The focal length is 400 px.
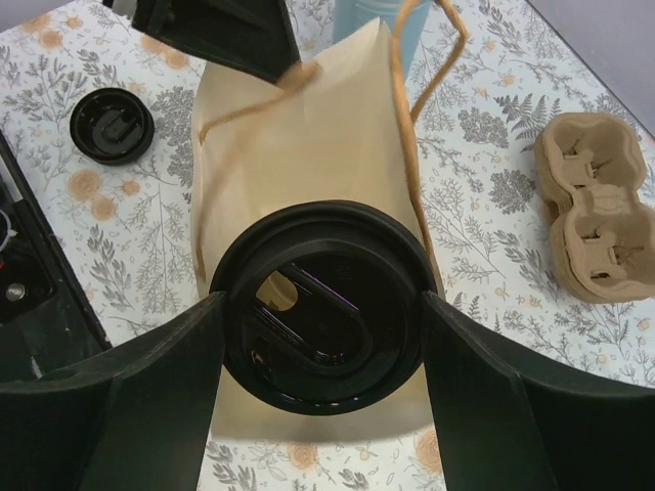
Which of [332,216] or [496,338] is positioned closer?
[496,338]

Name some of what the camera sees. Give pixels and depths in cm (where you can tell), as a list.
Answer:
- brown paper bag (298, 154)
- lidded dark takeout coffee (322, 307): 14.3 cm
- blue cup (409, 32): 43.0 cm

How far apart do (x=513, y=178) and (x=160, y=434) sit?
0.51 m

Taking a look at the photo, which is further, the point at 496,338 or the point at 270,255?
the point at 270,255

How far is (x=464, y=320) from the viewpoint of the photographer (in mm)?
113

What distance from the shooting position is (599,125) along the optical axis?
1.501 ft

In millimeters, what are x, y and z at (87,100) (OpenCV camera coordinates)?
(-280, -174, 463)

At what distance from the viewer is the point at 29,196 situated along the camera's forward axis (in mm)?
474

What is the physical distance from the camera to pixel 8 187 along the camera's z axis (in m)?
0.48

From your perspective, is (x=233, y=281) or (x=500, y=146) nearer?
(x=233, y=281)

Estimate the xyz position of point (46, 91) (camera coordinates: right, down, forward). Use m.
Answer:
(-0.362, -0.204, 0.511)

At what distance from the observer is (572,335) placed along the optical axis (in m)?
0.46

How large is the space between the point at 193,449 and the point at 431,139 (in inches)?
18.90

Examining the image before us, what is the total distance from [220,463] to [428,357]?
363 mm

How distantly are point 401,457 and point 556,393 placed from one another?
16.22 inches

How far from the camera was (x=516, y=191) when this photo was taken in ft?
1.64

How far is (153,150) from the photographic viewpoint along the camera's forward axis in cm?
49.5

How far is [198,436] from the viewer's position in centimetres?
11.2
